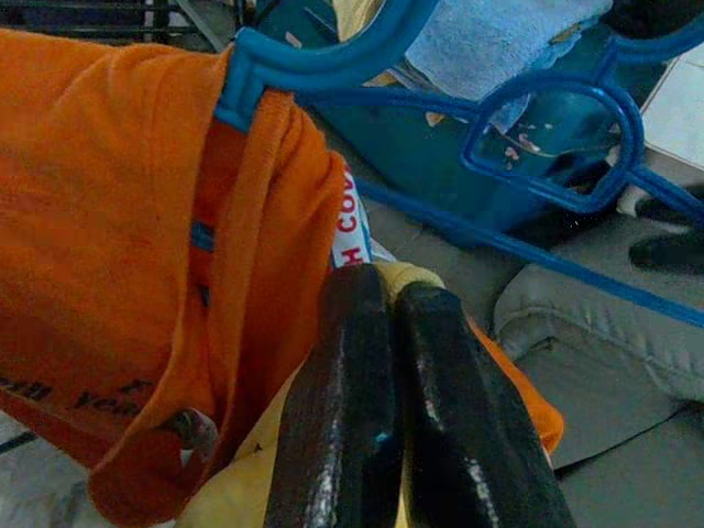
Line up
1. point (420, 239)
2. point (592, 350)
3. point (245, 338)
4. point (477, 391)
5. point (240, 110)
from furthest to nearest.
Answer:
point (420, 239), point (592, 350), point (245, 338), point (240, 110), point (477, 391)

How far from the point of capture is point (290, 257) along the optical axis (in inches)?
4.91

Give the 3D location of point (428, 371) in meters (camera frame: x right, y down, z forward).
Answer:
(0.010, 0.015, 0.065)

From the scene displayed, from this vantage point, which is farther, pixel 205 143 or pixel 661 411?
pixel 661 411

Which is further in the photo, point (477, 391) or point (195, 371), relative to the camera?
point (195, 371)

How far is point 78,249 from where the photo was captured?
0.448 ft

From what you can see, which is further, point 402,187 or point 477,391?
point 402,187

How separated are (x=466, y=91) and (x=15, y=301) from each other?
1.437 feet

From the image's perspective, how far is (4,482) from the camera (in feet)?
2.123

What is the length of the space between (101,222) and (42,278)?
3.0cm

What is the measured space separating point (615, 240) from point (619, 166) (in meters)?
0.349

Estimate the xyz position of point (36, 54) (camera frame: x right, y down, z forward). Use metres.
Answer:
(-0.080, -0.053, 0.111)

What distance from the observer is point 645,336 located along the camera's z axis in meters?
0.441

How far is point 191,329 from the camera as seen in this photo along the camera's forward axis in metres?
0.148

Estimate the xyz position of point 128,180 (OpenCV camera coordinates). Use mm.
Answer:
(-62, -23, 120)

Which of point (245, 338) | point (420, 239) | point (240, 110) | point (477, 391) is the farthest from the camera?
point (420, 239)

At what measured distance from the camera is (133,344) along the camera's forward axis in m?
0.158

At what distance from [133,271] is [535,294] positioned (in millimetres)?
447

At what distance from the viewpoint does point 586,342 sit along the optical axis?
472mm

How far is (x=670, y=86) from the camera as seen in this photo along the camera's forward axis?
47.5 cm

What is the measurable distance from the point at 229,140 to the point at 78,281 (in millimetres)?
72

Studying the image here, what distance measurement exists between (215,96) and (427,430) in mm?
87

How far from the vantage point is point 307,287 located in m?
0.127
